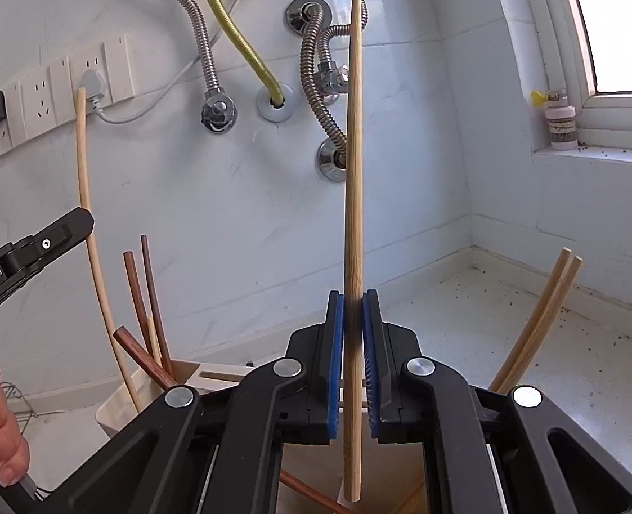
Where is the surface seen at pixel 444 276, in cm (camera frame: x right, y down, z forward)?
(22.0, 3.6, 56.7)

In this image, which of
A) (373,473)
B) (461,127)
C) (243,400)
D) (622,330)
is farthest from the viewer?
(461,127)

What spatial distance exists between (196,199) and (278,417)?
398 mm

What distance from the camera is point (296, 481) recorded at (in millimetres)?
158

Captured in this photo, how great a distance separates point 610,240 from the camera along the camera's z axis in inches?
11.96

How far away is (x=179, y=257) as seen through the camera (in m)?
0.442

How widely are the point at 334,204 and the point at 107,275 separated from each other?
13.34 inches

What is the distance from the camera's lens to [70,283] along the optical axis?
40.4 cm

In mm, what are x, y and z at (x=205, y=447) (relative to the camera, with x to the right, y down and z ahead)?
(-27, 47, 72)

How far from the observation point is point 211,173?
0.422m

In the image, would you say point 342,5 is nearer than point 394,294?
Yes

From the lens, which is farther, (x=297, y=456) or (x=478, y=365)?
(x=478, y=365)

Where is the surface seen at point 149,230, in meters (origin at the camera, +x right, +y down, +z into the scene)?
(-0.220, -0.030, 0.420)

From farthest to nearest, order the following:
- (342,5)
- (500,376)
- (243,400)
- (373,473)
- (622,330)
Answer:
(342,5)
(622,330)
(373,473)
(500,376)
(243,400)

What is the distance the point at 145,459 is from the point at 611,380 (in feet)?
1.354

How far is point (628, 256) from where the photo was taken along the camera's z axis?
0.281m

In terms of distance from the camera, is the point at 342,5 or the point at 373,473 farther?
the point at 342,5

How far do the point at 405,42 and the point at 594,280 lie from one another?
440 mm

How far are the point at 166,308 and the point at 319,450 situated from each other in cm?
35.1

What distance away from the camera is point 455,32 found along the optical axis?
41.5 cm

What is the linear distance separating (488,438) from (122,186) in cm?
45.6

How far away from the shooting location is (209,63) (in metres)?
0.351

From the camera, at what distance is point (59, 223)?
164 mm
